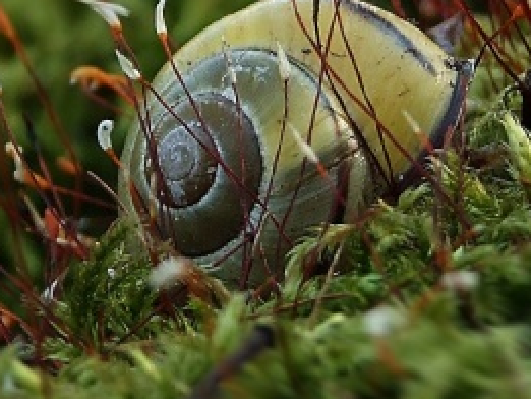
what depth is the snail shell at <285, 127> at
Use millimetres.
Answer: About 126 millimetres.
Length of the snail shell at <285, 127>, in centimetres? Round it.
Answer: About 2 centimetres.
